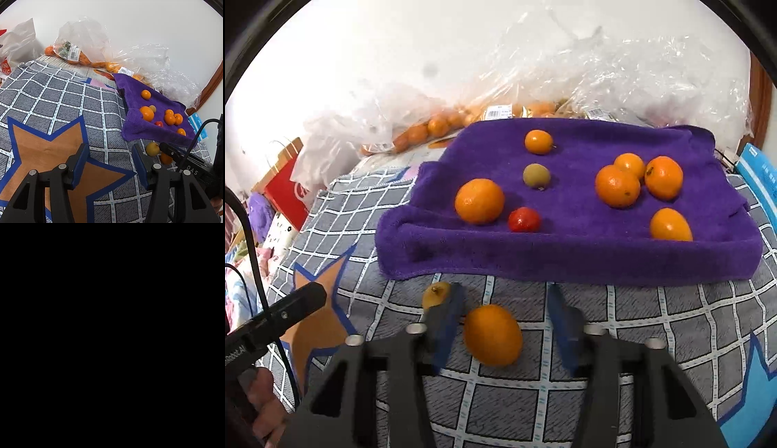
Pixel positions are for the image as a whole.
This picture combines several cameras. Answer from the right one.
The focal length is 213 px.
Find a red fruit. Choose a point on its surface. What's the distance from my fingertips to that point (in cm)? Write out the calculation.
Where the fingertips would meet: at (506, 292), depth ≈ 12.9 cm
Red fruit: at (523, 219), depth ≈ 15.0 cm
Forward = object depth - fingertip depth = 15.0 - 12.9 = 2.1 cm
Right of the fingertips ≈ 1.2 cm
Down from the fingertips ≈ -4.7 cm
Distance = sqrt(forward^2 + right^2 + down^2) = sqrt(2.1^2 + 1.2^2 + (-4.7)^2) = 5.3 cm
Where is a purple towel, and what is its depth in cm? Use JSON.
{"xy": [570, 255], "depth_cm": 12.1}
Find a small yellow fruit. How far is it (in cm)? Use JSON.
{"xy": [435, 292], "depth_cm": 12.7}
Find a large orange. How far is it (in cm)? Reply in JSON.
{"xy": [479, 201], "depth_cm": 16.3}
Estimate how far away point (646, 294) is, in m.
0.12
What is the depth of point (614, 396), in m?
0.04
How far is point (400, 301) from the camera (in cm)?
14.3
